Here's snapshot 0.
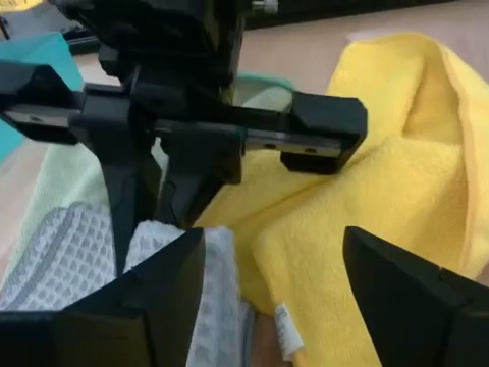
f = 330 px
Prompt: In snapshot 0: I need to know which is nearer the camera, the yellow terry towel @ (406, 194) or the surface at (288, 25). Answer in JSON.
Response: {"value": "yellow terry towel @ (406, 194)"}

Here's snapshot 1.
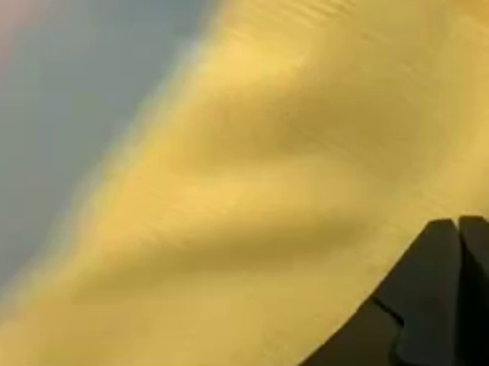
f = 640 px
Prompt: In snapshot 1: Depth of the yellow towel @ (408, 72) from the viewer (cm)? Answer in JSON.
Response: {"value_cm": 11.3}

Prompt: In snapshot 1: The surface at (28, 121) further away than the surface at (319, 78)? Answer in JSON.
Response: {"value": true}

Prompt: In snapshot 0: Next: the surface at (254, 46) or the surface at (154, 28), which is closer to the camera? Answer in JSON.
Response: {"value": "surface at (154, 28)"}

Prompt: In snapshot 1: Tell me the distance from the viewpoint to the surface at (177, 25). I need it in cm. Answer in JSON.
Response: {"value_cm": 22.5}

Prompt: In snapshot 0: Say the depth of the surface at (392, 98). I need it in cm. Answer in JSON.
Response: {"value_cm": 23.6}

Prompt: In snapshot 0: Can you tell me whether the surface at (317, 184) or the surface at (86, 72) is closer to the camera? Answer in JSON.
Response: {"value": "surface at (317, 184)"}

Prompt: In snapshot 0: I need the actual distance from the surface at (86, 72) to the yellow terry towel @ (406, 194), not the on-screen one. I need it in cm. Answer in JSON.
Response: {"value_cm": 48.9}

